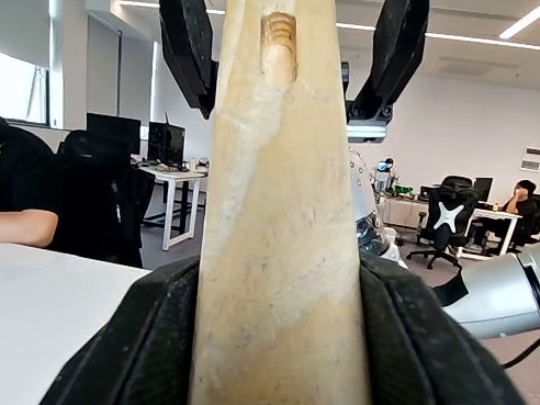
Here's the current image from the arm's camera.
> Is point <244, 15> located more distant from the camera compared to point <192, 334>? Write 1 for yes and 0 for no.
1
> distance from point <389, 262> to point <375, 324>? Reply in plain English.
Around 0.8 inches.
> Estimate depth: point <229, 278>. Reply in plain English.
Depth: 2.9 inches.
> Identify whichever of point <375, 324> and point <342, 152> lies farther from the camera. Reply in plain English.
Point <342, 152> is farther.
